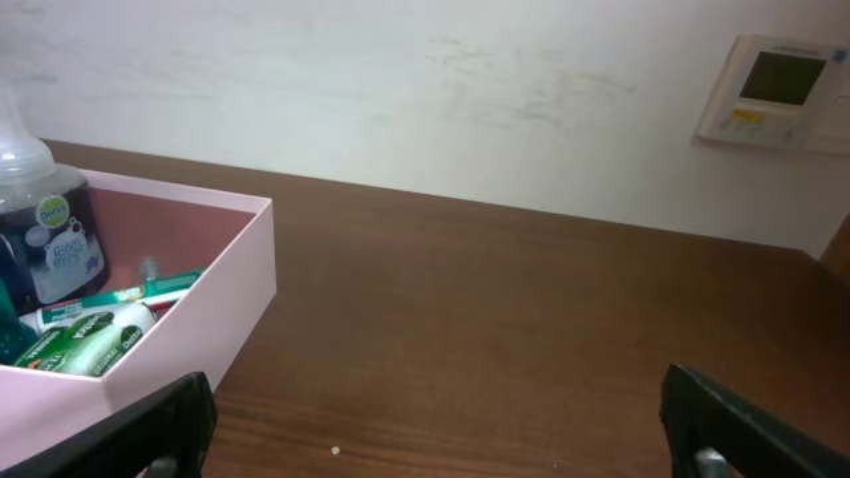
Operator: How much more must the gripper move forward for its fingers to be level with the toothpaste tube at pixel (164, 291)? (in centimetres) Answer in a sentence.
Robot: Counting only the direction the gripper points, the toothpaste tube at pixel (164, 291) is ahead of the jaw tips by 21.6cm.
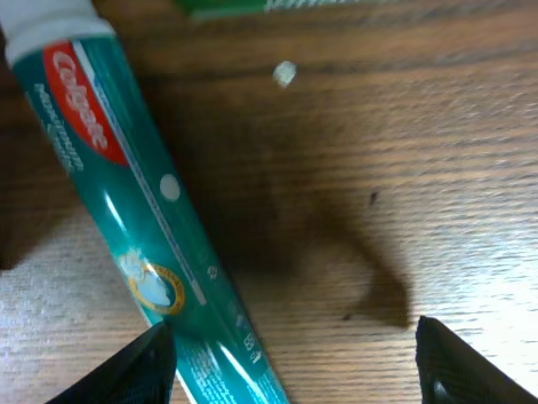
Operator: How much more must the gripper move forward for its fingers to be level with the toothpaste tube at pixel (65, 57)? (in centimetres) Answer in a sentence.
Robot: Counting only the direction the gripper points, the toothpaste tube at pixel (65, 57) is ahead of the jaw tips by 0.7cm.
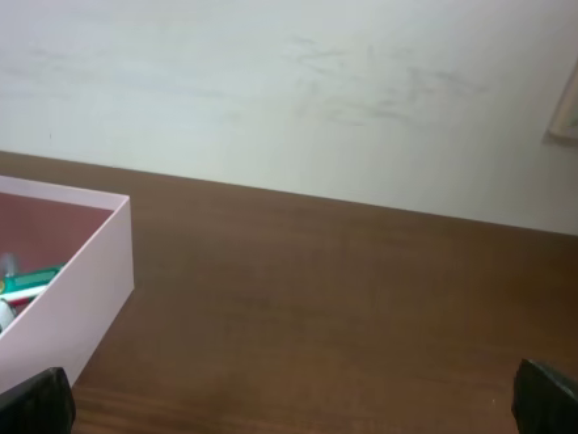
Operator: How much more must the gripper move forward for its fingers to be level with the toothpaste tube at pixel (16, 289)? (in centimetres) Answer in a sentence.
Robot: Counting only the direction the gripper points, the toothpaste tube at pixel (16, 289) is ahead of the jaw tips by 21.2cm.
